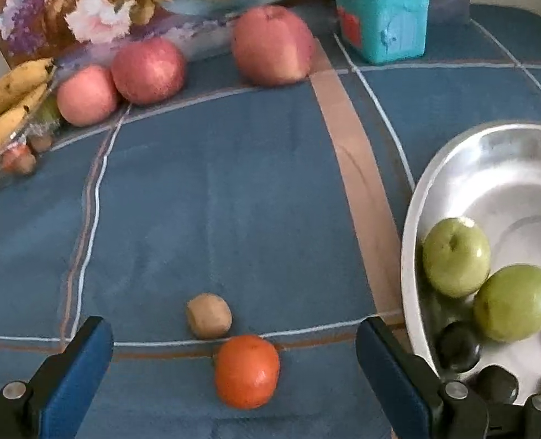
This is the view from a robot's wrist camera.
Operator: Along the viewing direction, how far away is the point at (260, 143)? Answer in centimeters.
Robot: Around 25.5 centimeters
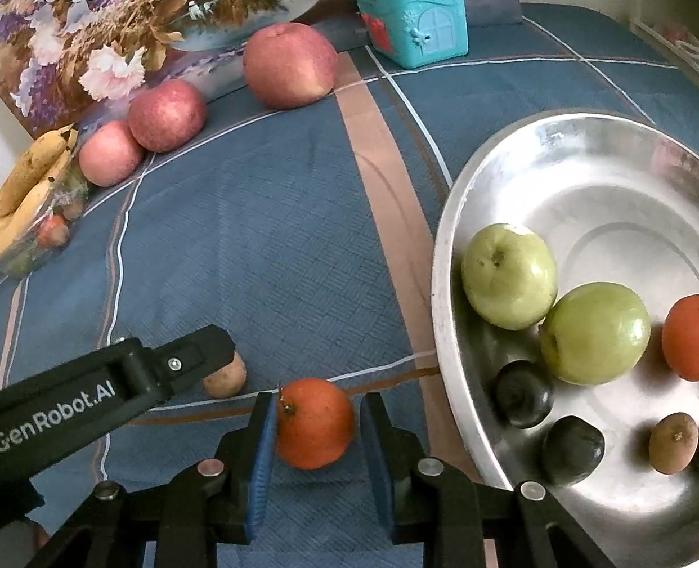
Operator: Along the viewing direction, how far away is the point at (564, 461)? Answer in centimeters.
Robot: Around 9.8 centimeters
